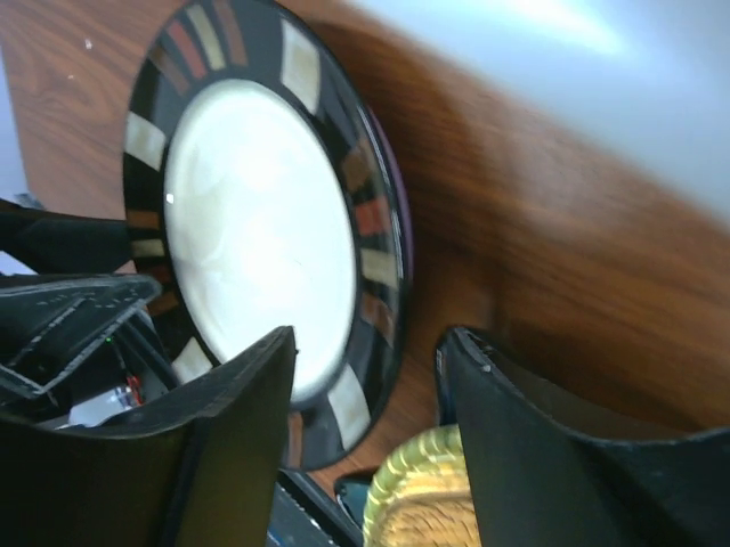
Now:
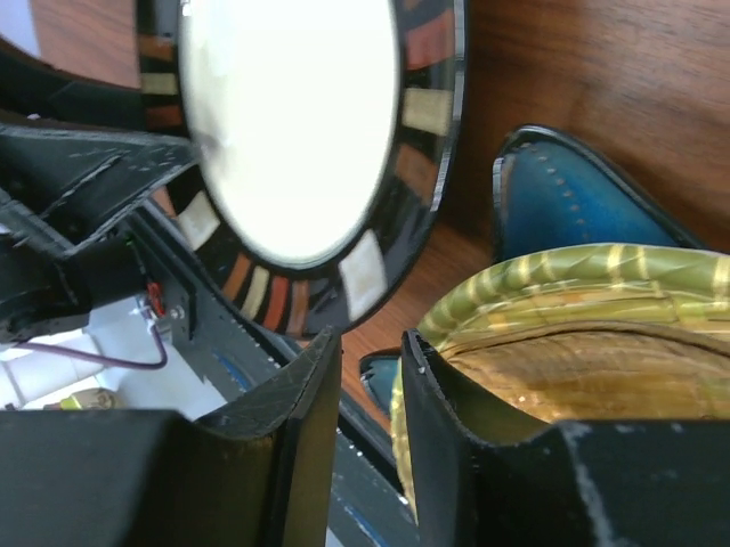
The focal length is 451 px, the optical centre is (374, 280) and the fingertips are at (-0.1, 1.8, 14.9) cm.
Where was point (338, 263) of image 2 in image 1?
[326, 394]
